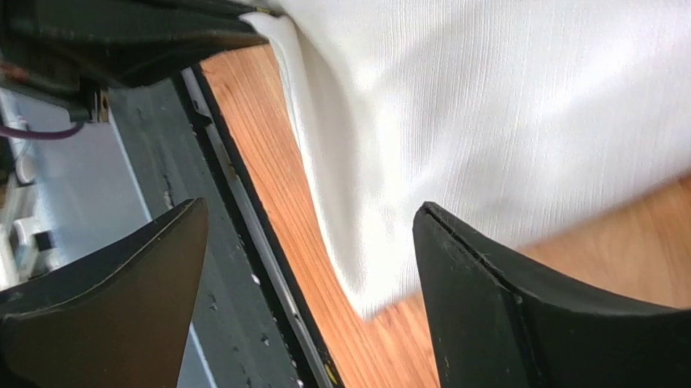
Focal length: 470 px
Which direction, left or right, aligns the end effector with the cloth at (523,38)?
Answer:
right
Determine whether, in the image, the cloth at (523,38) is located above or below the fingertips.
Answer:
above
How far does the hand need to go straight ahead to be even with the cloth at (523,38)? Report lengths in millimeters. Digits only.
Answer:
52
